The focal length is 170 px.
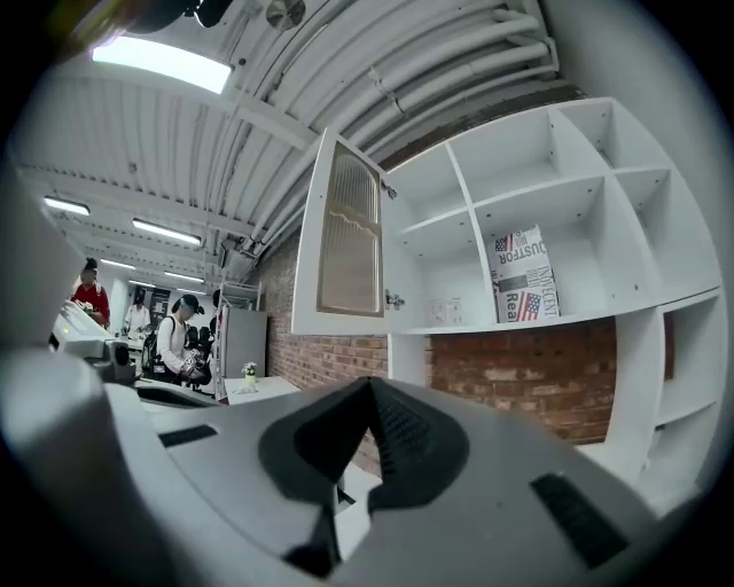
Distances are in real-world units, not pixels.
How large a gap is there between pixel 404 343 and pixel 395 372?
0.10 metres

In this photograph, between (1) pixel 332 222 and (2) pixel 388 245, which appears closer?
(1) pixel 332 222

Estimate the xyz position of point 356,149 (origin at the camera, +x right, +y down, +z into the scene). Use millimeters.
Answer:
(-48, -535, 542)

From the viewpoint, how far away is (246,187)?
1765 mm

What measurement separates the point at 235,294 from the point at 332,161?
3051 mm

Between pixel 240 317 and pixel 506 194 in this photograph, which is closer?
pixel 506 194

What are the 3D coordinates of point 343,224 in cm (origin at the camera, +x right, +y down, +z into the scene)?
(-6.7, -18.0, 43.9)

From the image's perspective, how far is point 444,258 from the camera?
2.247 feet

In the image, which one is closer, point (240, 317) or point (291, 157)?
point (291, 157)

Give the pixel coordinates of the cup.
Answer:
(444, 310)

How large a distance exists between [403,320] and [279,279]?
2.17 metres

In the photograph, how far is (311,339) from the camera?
1421 millimetres

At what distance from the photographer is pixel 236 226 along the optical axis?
7.665 ft

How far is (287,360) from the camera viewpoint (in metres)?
1.68

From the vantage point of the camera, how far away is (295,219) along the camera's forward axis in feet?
6.38

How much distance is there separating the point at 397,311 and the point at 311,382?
1.19m

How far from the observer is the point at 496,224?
0.45 metres

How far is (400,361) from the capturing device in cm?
53.6
